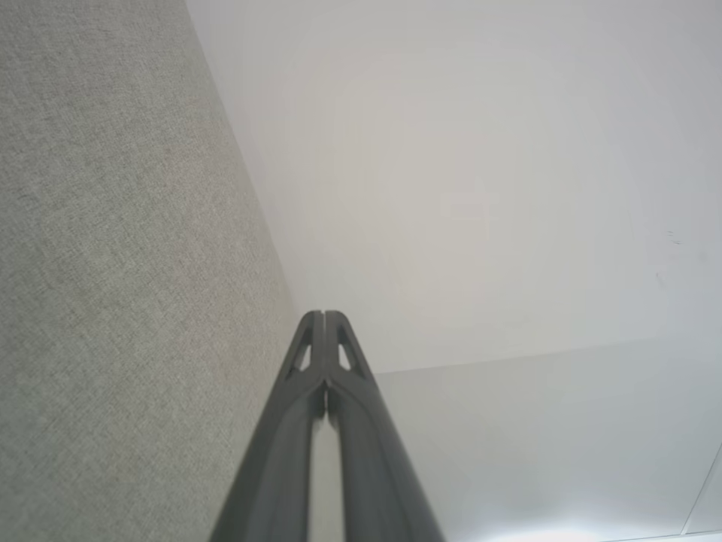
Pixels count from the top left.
- Check whether the distance from the camera to the spot at pixel (159,394) is below 9 centimetres.
- No
- Check whether the distance from the camera to the spot at pixel (107,324) is below 9.5 centimetres.
- No
- Check whether the distance from the camera to the spot at pixel (515,182) is below 40 centimetres.
- No
- Check whether the distance from the camera to the spot at pixel (232,309) is below 20 centimetres.
- No
- Check whether the distance from the camera to the spot at pixel (512,251) is below 100 centimetres.
- Yes
